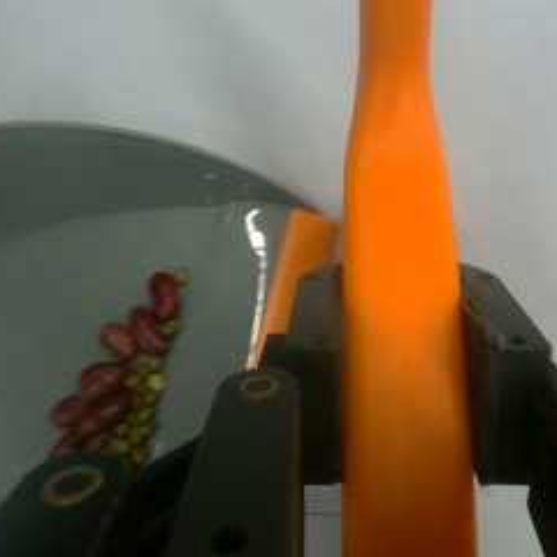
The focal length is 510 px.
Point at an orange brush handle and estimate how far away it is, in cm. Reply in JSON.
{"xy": [407, 418], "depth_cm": 8.3}
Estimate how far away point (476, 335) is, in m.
0.083
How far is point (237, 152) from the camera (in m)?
0.178
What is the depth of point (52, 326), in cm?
15.7
